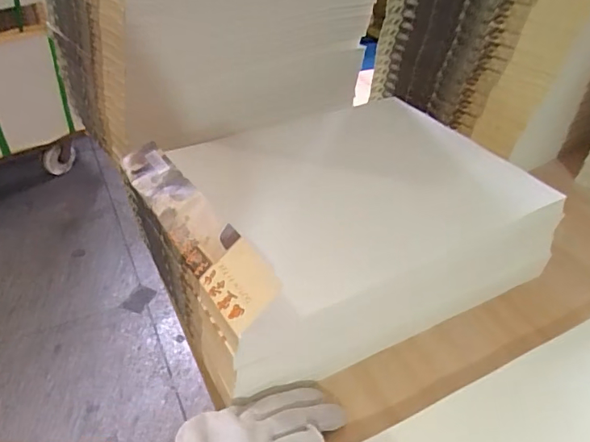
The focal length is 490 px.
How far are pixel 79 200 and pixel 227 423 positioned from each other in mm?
1872

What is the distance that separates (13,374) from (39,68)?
0.967m

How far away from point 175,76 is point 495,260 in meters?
0.412

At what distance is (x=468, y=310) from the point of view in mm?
495

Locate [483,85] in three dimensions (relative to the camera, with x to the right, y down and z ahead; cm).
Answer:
(24.7, -17.7, 64.6)

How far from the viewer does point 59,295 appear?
159.3cm

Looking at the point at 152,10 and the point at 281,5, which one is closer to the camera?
the point at 152,10

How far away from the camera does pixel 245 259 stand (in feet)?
1.180

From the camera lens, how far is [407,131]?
22.06 inches

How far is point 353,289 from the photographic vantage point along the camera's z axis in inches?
14.95

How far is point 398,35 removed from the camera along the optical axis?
71.3cm

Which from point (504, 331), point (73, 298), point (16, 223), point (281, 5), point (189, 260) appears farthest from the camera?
point (16, 223)

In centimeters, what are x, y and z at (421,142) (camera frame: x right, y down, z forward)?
(14.0, -8.7, 54.5)

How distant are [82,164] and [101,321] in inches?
36.86

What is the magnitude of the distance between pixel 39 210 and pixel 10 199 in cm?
11.6

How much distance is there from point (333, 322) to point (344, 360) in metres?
0.063

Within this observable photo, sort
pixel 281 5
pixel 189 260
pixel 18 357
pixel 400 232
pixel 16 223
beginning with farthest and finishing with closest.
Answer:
pixel 16 223 → pixel 18 357 → pixel 281 5 → pixel 400 232 → pixel 189 260

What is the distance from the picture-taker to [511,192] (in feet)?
1.601

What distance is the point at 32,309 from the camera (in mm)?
1581

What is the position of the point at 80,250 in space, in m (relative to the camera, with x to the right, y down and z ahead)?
(-0.759, 0.104, 1.721)

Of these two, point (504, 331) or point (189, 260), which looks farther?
point (504, 331)

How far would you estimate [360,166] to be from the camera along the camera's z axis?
0.510m

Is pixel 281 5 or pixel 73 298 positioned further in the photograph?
pixel 73 298
